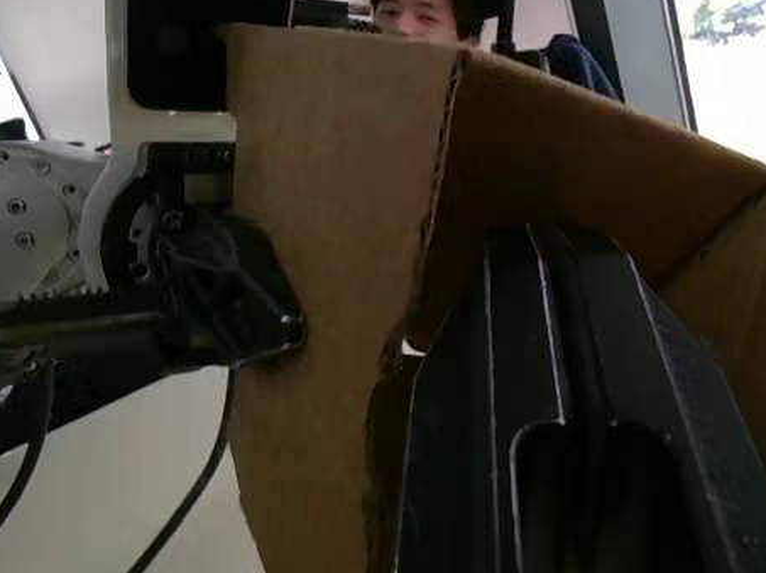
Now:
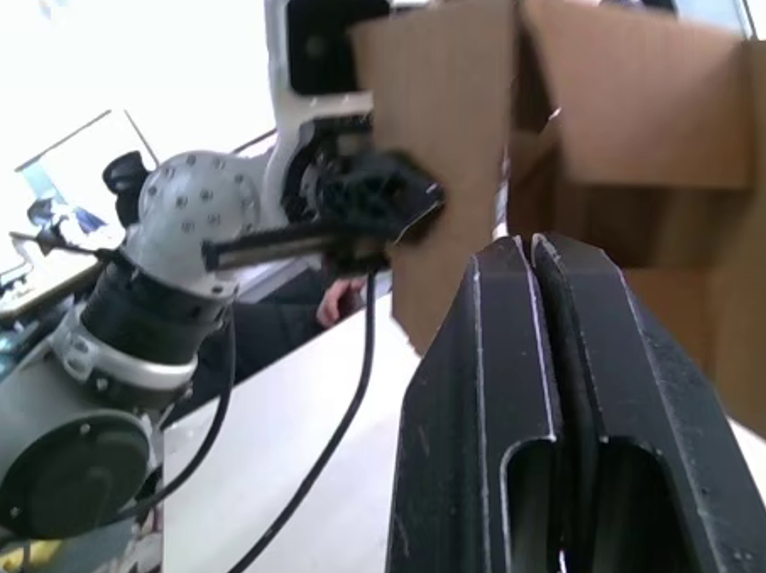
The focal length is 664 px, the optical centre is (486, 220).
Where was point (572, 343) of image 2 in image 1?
on the gripper
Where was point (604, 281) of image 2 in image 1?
on the gripper
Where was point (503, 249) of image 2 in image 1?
on the gripper
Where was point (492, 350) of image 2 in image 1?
on the gripper
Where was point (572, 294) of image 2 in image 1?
on the gripper
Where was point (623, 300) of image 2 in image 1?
on the gripper
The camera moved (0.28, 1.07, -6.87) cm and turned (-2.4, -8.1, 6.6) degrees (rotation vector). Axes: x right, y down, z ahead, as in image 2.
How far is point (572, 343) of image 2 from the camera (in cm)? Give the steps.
Same point in image 1: it moves with the camera, so can't triangulate
Depth ~ 6.8 cm
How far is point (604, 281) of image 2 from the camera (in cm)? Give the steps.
Same point in image 1: it moves with the camera, so can't triangulate
Depth ~ 7.5 cm
